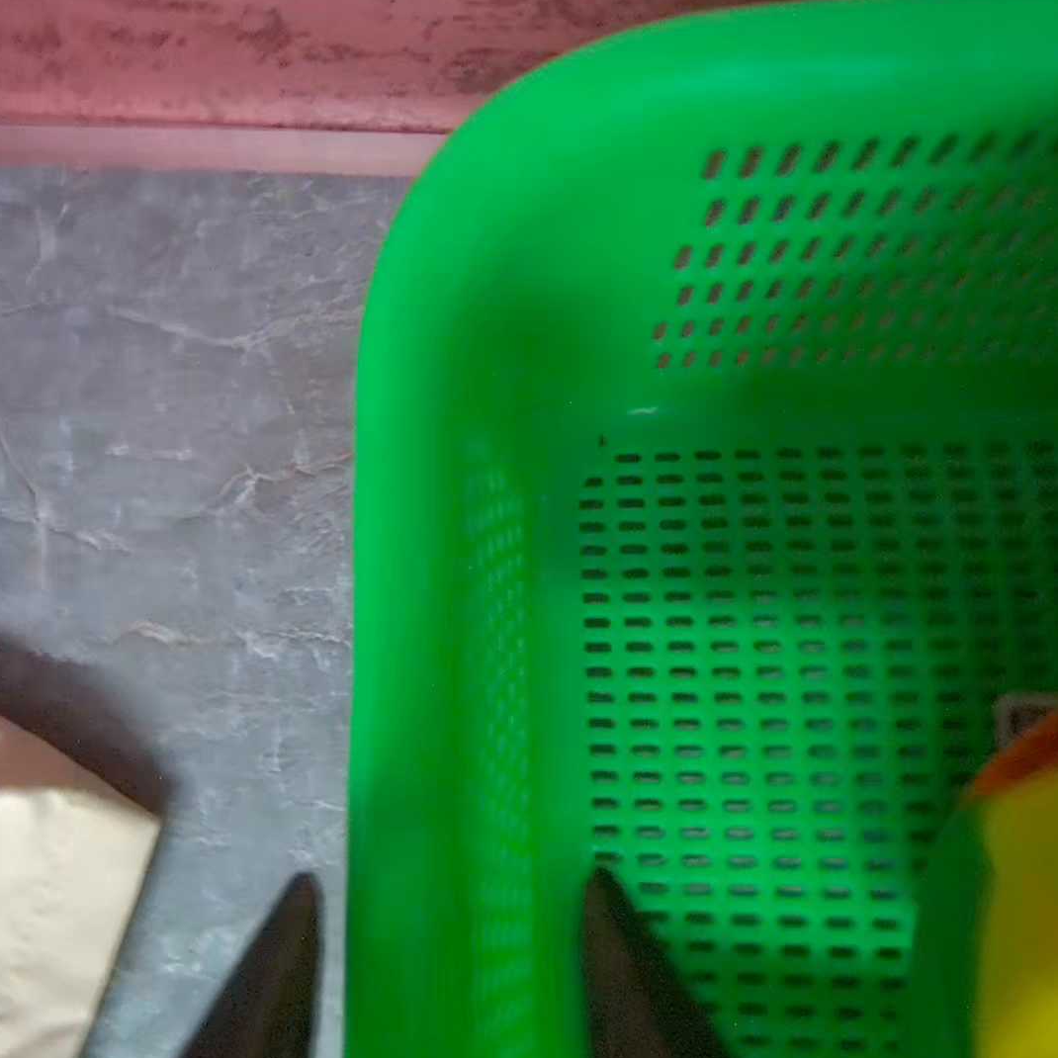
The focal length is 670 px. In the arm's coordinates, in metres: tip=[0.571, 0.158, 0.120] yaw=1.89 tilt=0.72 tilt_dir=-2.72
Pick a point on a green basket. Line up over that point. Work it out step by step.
Green basket: pixel (851, 305)
Where the gripper would land: (464, 811)
Gap right in the image ≈ 0.098 m
Gap up in the image ≈ 0.116 m
Image right, in the arm's axes = (cos(yaw), sin(yaw)) = (cos(1.89), sin(1.89)) = (-0.314, 0.949)
Image up, in the arm's axes = (-sin(yaw), cos(yaw)) = (-0.949, -0.314)
Move = gap right × image right + gap up × image up = 0.098 × (-0.314, 0.949) + 0.116 × (-0.949, -0.314) = (-0.141, 0.057) m
Goal = tip + move = (0.571, 0.158) + (-0.141, 0.057) = (0.430, 0.215) m
Length of the move = √((-0.141)² + 0.057²) = 0.152 m
Lined up to begin with (within 0.02 m)? 0.152 ≥ 0.02, so no
